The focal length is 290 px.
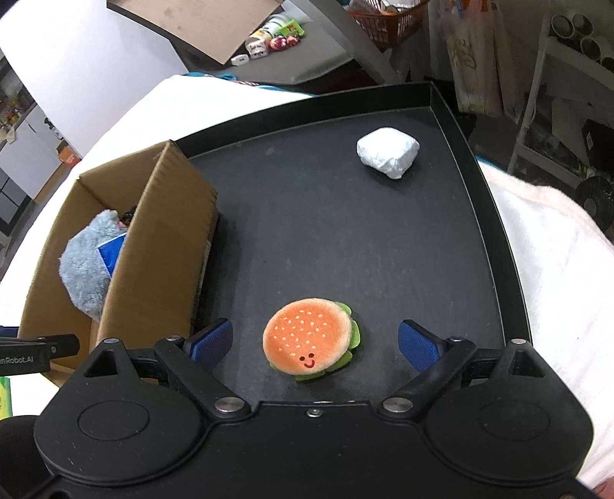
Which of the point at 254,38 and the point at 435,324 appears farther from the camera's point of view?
the point at 254,38

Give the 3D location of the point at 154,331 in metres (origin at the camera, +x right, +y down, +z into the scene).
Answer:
(-0.101, 0.049, 0.156)

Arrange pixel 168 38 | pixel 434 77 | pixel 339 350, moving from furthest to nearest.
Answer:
pixel 434 77, pixel 168 38, pixel 339 350

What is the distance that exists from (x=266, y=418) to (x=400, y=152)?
8.60 inches

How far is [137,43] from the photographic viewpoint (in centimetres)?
98.3

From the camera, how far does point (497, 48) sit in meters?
0.332

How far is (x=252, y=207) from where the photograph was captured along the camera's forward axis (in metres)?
0.267

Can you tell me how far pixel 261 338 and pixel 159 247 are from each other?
99 millimetres

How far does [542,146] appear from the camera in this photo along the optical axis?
416 mm

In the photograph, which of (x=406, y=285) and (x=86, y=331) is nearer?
(x=406, y=285)

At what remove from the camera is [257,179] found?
283 mm

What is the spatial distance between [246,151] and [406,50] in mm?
474

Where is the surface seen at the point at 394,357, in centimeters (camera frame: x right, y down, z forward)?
(5.3, 6.8, 17.5)

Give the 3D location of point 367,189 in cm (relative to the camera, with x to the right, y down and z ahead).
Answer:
(4.6, -5.7, 24.3)

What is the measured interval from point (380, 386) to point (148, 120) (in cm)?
62.3

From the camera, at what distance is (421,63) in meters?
0.589

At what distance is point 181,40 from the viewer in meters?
0.497

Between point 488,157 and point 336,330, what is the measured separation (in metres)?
0.844

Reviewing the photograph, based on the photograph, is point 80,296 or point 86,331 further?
point 86,331

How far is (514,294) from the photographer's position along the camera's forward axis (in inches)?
5.97

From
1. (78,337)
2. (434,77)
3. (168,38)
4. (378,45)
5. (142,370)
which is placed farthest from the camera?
(434,77)

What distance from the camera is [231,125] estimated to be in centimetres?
30.1

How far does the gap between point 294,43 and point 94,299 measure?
69.5 cm
